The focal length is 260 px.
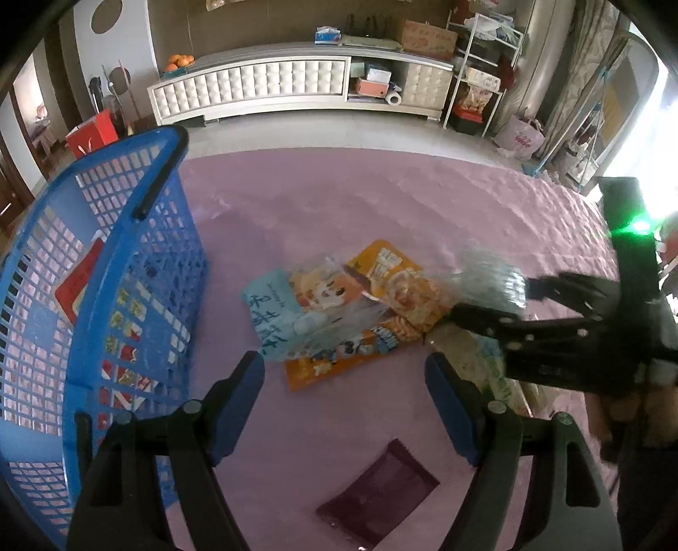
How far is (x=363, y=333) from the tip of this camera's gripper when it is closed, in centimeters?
4.8

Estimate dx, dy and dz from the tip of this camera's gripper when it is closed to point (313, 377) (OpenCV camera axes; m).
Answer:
(-0.020, 0.030, 0.039)

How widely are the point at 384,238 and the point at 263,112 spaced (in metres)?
1.44

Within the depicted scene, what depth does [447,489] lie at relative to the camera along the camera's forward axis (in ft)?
0.45

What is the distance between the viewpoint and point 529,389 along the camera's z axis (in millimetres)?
168

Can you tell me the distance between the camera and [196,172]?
0.28 metres

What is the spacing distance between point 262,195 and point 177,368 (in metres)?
0.20

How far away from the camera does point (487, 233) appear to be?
0.855 ft

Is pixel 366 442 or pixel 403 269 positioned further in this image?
pixel 403 269

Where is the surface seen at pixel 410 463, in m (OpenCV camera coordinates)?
(0.047, 0.125, 0.146)

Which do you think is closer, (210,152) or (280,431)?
(280,431)

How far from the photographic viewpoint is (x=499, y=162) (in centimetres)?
117.1

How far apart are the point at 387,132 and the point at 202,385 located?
1363mm

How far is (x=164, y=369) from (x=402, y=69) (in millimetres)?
1555

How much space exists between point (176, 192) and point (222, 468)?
191 millimetres

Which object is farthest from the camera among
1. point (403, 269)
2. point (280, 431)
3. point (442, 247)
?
point (442, 247)

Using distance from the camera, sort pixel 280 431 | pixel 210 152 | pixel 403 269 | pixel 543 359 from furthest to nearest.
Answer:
pixel 210 152 > pixel 403 269 > pixel 280 431 > pixel 543 359

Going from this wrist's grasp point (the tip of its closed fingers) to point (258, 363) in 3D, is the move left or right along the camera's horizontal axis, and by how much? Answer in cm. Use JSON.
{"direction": "left", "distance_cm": 3.6}

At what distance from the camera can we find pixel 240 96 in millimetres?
1041

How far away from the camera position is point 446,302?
182 mm

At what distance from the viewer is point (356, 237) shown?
0.787ft

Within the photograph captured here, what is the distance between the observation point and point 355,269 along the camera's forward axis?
215mm

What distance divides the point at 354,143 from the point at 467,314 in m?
1.15

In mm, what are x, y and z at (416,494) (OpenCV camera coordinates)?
(52, 150, 134)

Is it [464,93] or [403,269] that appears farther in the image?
[464,93]

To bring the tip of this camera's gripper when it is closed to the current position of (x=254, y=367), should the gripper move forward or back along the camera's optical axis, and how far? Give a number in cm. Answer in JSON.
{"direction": "back", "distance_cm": 3.2}

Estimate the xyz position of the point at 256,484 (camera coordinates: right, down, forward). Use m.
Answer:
(-0.060, 0.138, 0.132)
